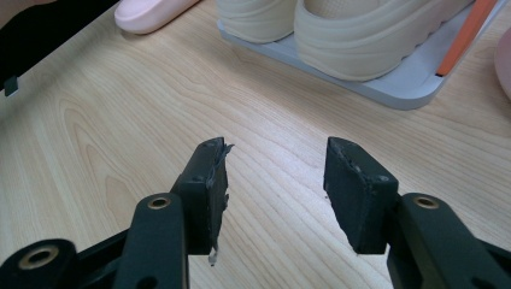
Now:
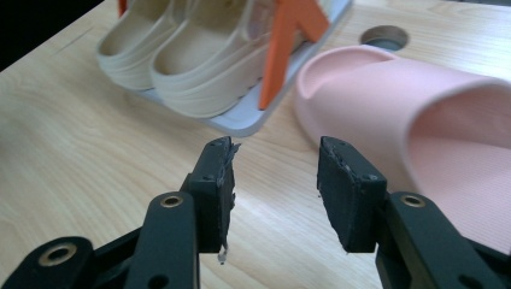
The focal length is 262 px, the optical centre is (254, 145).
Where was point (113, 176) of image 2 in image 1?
[233, 142]
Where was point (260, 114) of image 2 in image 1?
[438, 82]
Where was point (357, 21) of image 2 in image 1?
out of view
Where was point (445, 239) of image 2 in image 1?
on the gripper
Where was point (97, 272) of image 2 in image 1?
on the gripper
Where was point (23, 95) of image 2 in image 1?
[117, 45]
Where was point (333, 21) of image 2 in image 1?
out of view
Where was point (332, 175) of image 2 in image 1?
on the gripper
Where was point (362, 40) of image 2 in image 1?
out of view
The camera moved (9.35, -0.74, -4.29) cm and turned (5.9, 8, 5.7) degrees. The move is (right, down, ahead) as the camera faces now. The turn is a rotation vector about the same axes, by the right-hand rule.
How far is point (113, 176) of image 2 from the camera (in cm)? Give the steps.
In image 1: (233, 142)
Lens distortion: small
Without the rotation = (233, 142) rotated by (-5.9, -8, -5.7) degrees = (197, 173)
Shift in x = 197 − 113 = 84 px
Pixels from centre = 197 − 254 = -57 px
Depth = (focal length × move right − pixels from centre × move ahead) ÷ shift = (262 × 9.35 − (-57) × (-4.29)) ÷ 84 = (2449.7 − 244.53) ÷ 84 = 2205.17 ÷ 84 = 26.3 cm
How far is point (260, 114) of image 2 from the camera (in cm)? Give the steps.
In image 1: (438, 82)
Lens distortion: small
Without the rotation = (438, 82) rotated by (-5.9, -8, -5.7) degrees = (380, 99)
Shift in x = 380 − 260 = 120 px
Pixels from centre = 380 − 254 = 126 px
Depth = (focal length × move right − pixels from centre × move ahead) ÷ shift = (262 × 9.35 − 126 × (-4.29)) ÷ 120 = (2449.7 − (-540.54)) ÷ 120 = 2990.24 ÷ 120 = 24.9 cm
